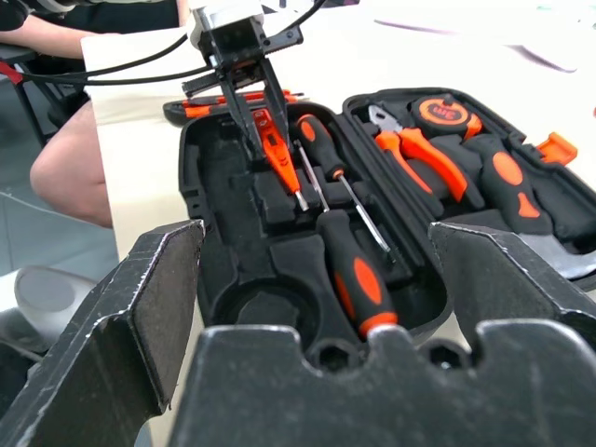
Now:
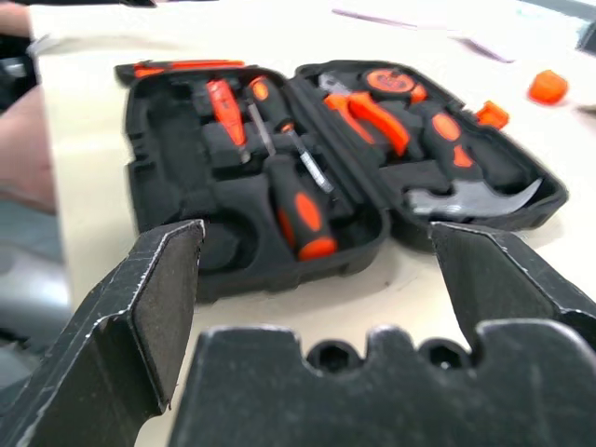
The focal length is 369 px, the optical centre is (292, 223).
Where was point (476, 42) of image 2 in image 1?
[529, 50]
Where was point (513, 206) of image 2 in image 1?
[588, 265]
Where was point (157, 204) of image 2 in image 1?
[215, 271]
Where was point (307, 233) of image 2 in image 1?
[367, 305]
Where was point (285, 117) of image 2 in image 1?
[336, 162]
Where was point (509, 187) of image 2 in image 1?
[582, 241]
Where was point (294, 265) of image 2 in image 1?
[356, 345]
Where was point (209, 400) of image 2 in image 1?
on the gripper
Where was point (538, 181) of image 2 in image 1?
out of view
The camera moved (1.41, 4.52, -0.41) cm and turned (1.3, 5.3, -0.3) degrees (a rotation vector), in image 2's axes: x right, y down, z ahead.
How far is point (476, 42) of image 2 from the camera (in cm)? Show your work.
Match in image 1: (529, 50)
Lens distortion: small
Corrected for the turn = (529, 50) rotated by (-1.3, -5.3, 0.3) degrees = (482, 70)
Shift in y = 70 - 42 = 28 px
Pixels from centre = 70 - 223 = -153 px
Depth = (focal length * move down - pixels from centre * move ahead) / shift = (369 * 4.52 - (-153) * (-0.41)) / 28 = (1667.88 - 62.73) / 28 = 1605.15 / 28 = 57.3 cm
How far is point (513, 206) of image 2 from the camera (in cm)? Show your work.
Match in image 1: (588, 265)
Lens distortion: small
Corrected for the turn = (588, 265) rotated by (-1.3, -5.3, 0.3) degrees = (536, 272)
Shift in y = 272 - 206 = 66 px
Pixels from centre = 272 - 223 = 49 px
Depth = (focal length * move down - pixels from centre * move ahead) / shift = (369 * 4.52 - 49 * (-0.41)) / 66 = (1667.88 - (-20.09)) / 66 = 1687.97 / 66 = 25.6 cm
